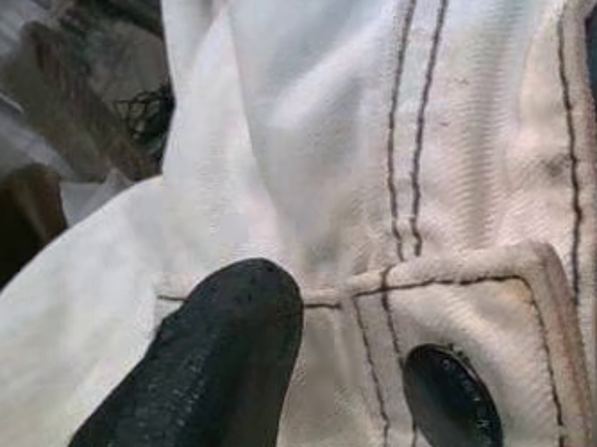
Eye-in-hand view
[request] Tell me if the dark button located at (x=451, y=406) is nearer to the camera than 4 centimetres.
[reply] no
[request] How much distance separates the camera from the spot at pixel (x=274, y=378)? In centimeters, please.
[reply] 9.5
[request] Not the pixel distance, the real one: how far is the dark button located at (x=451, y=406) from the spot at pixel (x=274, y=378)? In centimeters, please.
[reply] 2.3
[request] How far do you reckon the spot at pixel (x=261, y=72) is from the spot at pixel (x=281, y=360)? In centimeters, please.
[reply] 6.0
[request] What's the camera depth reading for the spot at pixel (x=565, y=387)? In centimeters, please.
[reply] 7.8
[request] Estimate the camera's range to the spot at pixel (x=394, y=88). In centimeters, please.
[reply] 11.3
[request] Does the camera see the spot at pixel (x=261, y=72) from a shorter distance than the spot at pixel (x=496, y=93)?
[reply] no
